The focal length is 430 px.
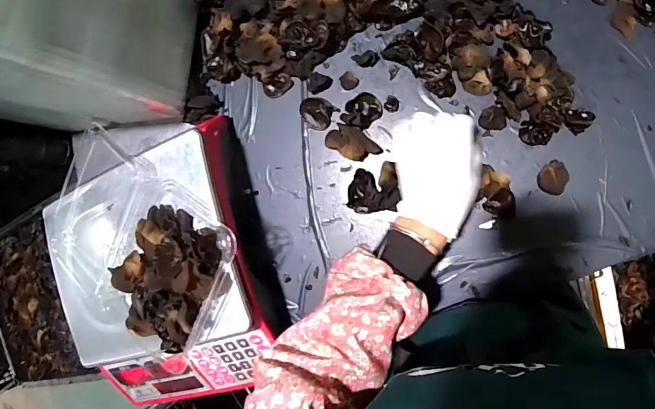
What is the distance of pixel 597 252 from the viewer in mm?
434

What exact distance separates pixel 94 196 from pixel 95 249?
62mm

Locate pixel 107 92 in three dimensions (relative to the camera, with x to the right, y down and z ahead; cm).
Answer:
(-24.5, -11.7, 40.6)

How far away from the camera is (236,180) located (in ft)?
1.659

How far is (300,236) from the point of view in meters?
0.522

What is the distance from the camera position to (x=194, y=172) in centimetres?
43.9

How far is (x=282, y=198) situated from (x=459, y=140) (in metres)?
0.228

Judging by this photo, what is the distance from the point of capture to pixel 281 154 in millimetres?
530

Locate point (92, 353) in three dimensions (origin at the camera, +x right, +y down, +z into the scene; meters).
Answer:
(-0.331, 0.188, 0.486)

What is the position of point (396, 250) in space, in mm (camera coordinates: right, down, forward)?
(64, 43, 392)

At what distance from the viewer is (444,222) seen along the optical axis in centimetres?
39.6

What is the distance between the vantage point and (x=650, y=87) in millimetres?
411

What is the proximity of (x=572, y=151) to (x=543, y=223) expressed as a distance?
0.096 m

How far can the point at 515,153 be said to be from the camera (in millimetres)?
460

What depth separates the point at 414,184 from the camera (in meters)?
0.416
